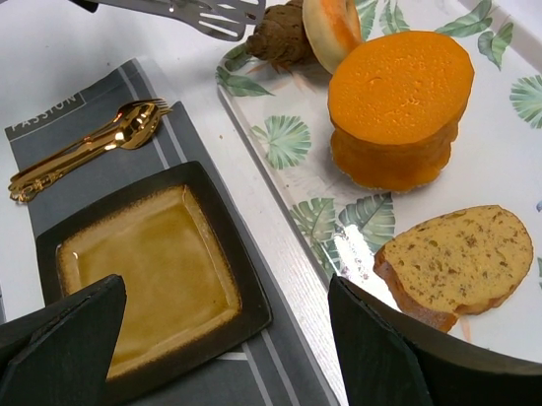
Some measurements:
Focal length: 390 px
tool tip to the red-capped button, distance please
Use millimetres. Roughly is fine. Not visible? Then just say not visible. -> not visible
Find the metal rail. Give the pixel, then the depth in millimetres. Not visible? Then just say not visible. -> not visible
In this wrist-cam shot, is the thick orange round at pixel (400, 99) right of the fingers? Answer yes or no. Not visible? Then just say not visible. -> Yes.
